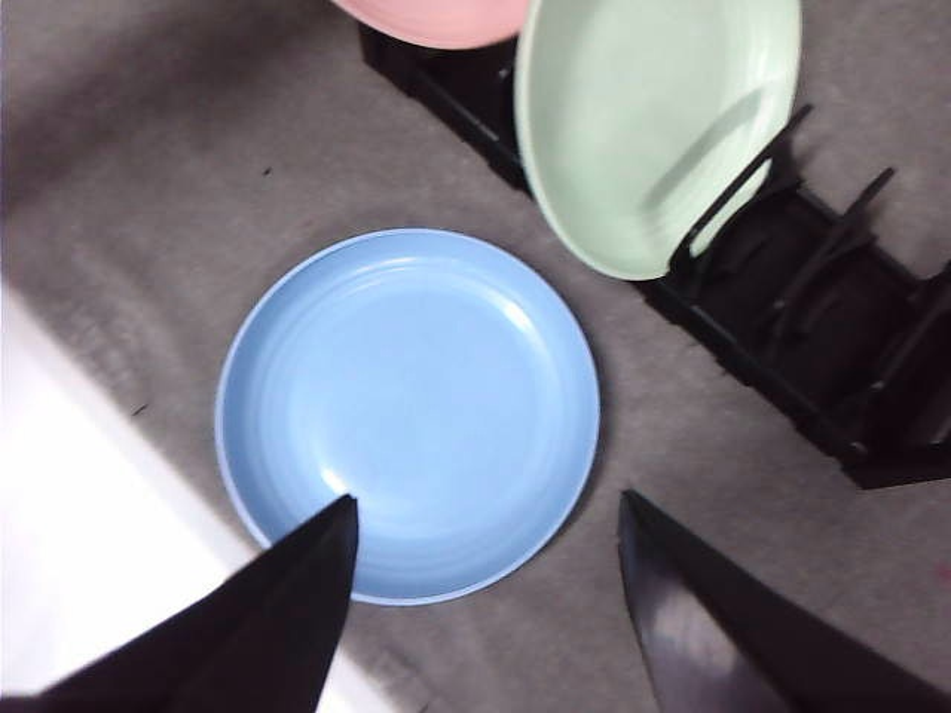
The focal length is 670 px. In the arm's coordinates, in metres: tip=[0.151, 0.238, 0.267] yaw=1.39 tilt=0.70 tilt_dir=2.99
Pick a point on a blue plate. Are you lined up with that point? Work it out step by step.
Blue plate: at (409, 409)
Going straight down, the gripper lands at: (494, 558)
Offset right in the picture ≈ -0.048 m
Offset up in the picture ≈ 0.079 m
Picture right, in the arm's axes = (cos(yaw), sin(yaw)) = (cos(1.39), sin(1.39)) = (0.180, 0.984)
Picture up, in the arm's axes = (-sin(yaw), cos(yaw)) = (-0.984, 0.180)
Move = offset right × picture right + offset up × picture up = -0.048 × (0.180, 0.984) + 0.079 × (-0.984, 0.180) = (-0.086, -0.033) m
Goal = tip + move = (0.151, 0.238) + (-0.086, -0.033) = (0.065, 0.205) m
Length of the move = √((-0.086)² + (-0.033)²) = 0.092 m
Lined up (within 0.02 m)? 0.092 ≥ 0.02, so no
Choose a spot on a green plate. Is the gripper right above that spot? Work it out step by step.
Green plate: at (647, 125)
Going straight down, the gripper lands at: (494, 558)
Offset right in the picture ≈ 0.084 m
Offset up in the picture ≈ 0.232 m
Picture right, in the arm's axes = (cos(yaw), sin(yaw)) = (cos(1.39), sin(1.39)) = (0.180, 0.984)
Picture up, in the arm's axes = (-sin(yaw), cos(yaw)) = (-0.984, 0.180)
Move = offset right × picture right + offset up × picture up = 0.084 × (0.180, 0.984) + 0.232 × (-0.984, 0.180) = (-0.213, 0.124) m
Goal = tip + move = (0.151, 0.238) + (-0.213, 0.124) = (-0.062, 0.362) m
Length of the move = √((-0.213)² + 0.124²) = 0.246 m
Lined up (within 0.02 m)? 0.246 ≥ 0.02, so no
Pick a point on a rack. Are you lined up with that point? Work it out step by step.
Rack: at (803, 318)
Going straight down, the gripper lands at: (494, 558)
Offset right in the picture ≈ 0.177 m
Offset up in the picture ≈ 0.136 m
Picture right, in the arm's axes = (cos(yaw), sin(yaw)) = (cos(1.39), sin(1.39)) = (0.180, 0.984)
Picture up, in the arm's axes = (-sin(yaw), cos(yaw)) = (-0.984, 0.180)
Move = offset right × picture right + offset up × picture up = 0.177 × (0.180, 0.984) + 0.136 × (-0.984, 0.180) = (-0.102, 0.199) m
Goal = tip + move = (0.151, 0.238) + (-0.102, 0.199) = (0.049, 0.437) m
Length of the move = √((-0.102)² + 0.199²) = 0.224 m
Lined up (within 0.02 m)? 0.224 ≥ 0.02, so no
